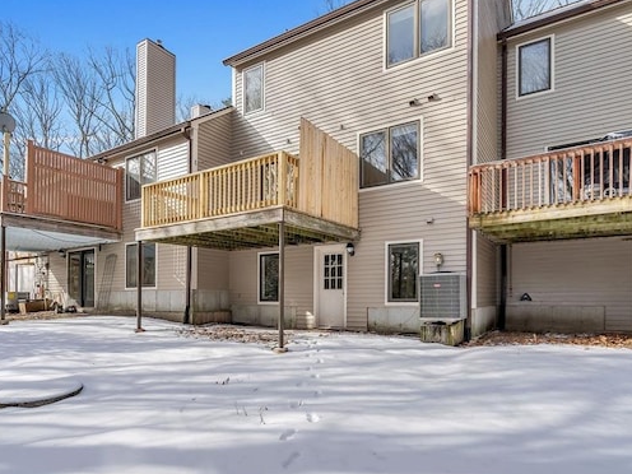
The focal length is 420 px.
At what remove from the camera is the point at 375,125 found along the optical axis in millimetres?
9569

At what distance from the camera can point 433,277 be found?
8.09m

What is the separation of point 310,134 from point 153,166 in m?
6.34

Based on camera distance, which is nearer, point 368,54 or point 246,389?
point 246,389

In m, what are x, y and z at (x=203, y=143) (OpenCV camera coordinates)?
(-3.00, -2.48, 11.28)

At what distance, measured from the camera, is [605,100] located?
8713 millimetres

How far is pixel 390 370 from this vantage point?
16.9ft

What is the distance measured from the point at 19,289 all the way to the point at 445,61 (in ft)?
65.1

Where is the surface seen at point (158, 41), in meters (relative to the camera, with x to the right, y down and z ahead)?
(-5.24, -6.50, 14.22)

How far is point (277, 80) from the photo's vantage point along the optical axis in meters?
11.2

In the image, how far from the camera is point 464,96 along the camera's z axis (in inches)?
331

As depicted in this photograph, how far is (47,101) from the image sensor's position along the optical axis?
83.0ft

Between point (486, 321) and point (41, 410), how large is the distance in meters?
7.94

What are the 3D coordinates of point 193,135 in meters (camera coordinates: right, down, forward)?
(-3.25, -2.67, 11.22)

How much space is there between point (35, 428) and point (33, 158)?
9.47m

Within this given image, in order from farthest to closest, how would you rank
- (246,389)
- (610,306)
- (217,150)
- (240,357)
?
(217,150), (610,306), (240,357), (246,389)

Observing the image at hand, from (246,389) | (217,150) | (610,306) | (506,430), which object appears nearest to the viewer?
(506,430)

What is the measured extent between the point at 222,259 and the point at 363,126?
5.20 m

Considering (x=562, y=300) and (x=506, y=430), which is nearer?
(x=506, y=430)

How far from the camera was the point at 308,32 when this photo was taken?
10544 millimetres

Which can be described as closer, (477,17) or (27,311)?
(477,17)

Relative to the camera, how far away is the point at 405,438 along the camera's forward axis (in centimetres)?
303

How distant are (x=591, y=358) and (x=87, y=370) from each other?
6459mm
